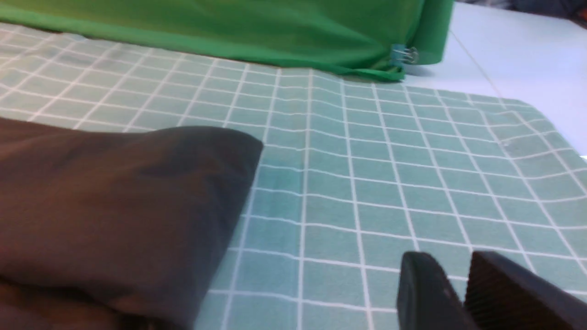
How much distance separates the camera from the point at (346, 312)?
292 millimeters.
How much more distant from the viewpoint is the point at (311, 83) than the point at (511, 284)?
516 millimeters.
Work out how far the point at (192, 236) is from the camera's viewpoint.
287 millimeters.
